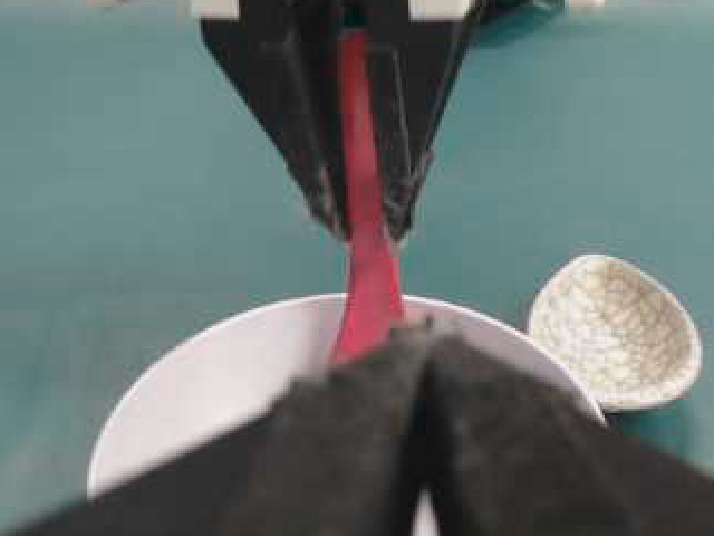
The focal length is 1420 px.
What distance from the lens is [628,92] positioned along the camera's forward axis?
0.674m

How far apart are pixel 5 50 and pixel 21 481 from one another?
293mm

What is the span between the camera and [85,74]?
27.04 inches

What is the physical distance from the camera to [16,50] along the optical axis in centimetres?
70.7

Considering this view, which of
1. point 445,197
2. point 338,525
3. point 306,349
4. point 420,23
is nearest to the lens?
point 338,525

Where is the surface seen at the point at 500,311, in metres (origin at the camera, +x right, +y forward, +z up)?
(0.056, 0.551, -0.017)

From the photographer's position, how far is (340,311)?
1.585 feet

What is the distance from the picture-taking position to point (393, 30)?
12.02 inches

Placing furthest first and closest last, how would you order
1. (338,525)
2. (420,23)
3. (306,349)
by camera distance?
(306,349)
(420,23)
(338,525)

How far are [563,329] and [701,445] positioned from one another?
0.067 metres

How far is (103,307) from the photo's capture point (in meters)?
0.554

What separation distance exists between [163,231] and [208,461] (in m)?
0.514

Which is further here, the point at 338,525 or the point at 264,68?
the point at 264,68

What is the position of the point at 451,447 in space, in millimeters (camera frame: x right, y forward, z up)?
(6, 91, -12)

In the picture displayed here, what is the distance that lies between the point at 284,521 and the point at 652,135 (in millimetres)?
593

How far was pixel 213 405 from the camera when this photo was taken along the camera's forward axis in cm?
46.9

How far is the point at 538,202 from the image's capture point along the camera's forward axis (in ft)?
1.989

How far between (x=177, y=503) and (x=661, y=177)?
56.4cm

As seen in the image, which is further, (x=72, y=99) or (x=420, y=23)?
(x=72, y=99)

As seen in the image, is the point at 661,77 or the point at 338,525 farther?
the point at 661,77

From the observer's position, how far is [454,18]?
0.303 metres

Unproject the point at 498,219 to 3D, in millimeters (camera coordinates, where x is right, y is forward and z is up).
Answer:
(59, 596, 20)

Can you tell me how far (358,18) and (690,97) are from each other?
382 millimetres
